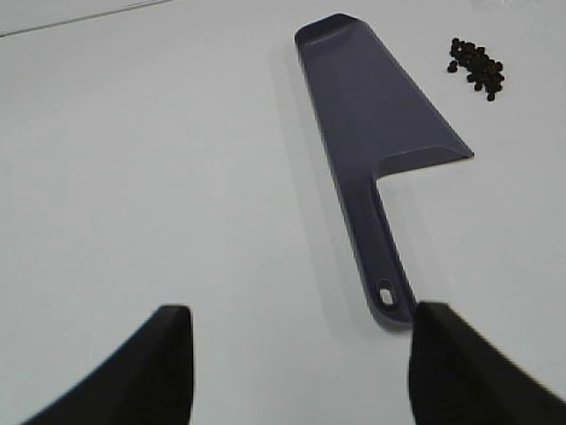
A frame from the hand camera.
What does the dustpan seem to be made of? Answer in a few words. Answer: Dark grey plastic
Guess how far the beans at <477, 67> is from the lens. Answer: Measured from the camera, the beans at <477, 67> are 55.5 cm away.
whether point <314, 356> is farther from the viewer than the dustpan at <369, 120> Answer: no
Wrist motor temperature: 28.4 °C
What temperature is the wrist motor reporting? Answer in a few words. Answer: 28.4 °C
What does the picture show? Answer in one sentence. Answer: A dark grey dustpan lies on a white surface near a small pile of dark, bean-like pieces, with two black gripper fingers at the bottom edge.
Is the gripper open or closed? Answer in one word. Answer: Open
